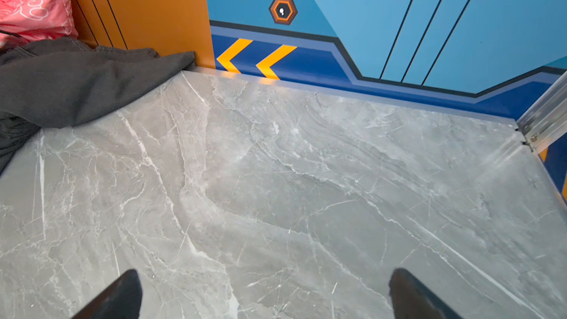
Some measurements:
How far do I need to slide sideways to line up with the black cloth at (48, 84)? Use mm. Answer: Left: 310 mm
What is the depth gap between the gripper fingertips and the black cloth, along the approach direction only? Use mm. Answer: 298 mm
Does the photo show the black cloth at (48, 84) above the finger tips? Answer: Yes
